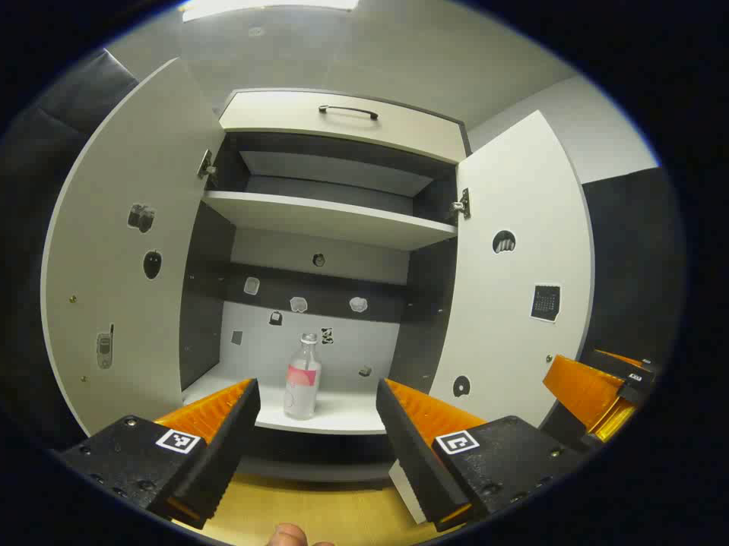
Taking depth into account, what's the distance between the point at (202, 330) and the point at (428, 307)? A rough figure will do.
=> approximately 20 inches
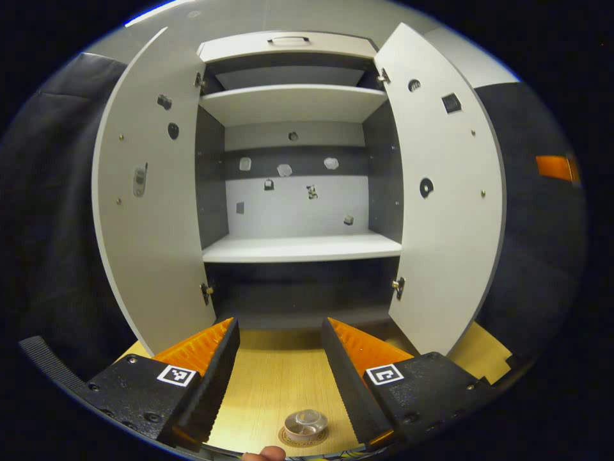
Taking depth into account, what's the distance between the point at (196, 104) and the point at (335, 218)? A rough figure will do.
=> approximately 22 inches
